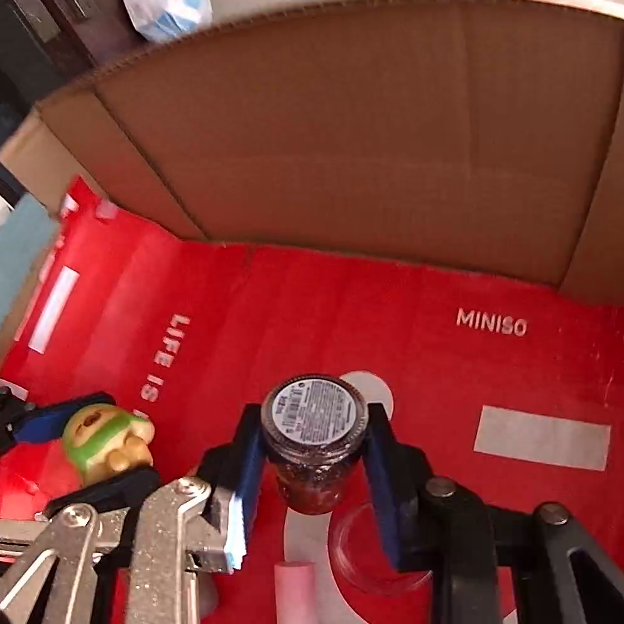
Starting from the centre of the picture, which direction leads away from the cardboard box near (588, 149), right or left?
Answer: left
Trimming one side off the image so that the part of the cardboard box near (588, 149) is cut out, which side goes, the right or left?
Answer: right
